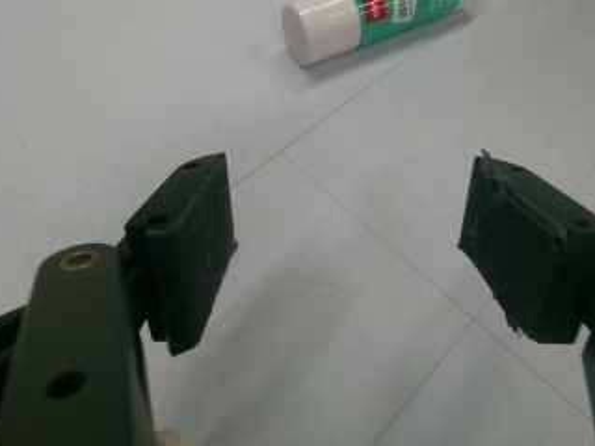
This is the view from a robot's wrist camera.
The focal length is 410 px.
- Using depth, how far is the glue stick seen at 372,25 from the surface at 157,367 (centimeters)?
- 15.6 centimeters.
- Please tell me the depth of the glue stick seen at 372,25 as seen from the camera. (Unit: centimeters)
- 17.2 centimeters.
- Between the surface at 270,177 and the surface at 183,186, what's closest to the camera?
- The surface at 183,186.
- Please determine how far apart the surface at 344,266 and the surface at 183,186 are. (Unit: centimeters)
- 6.6 centimeters.
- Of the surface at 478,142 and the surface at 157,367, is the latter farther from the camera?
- No.
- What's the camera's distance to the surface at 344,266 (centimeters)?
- 13.7 centimeters.
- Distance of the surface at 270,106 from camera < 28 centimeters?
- Yes.
